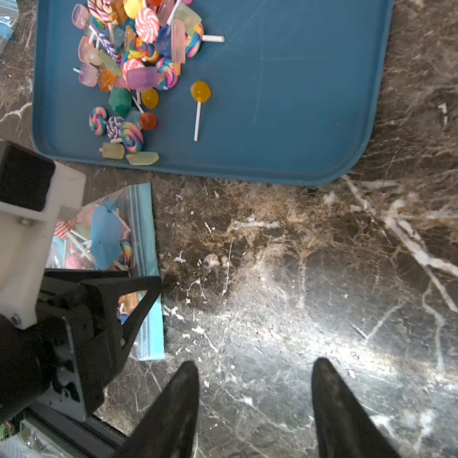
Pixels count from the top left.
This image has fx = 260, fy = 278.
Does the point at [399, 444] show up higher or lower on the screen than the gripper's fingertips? lower
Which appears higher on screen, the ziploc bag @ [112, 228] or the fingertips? the ziploc bag @ [112, 228]
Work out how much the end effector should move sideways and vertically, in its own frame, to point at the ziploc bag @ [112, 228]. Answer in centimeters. left by 14.9cm and down by 3.1cm
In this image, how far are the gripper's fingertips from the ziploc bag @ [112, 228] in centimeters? about 23.1cm
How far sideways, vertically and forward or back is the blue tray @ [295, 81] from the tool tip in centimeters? right by 2.7cm, up by 9.3cm and forward by 14.2cm
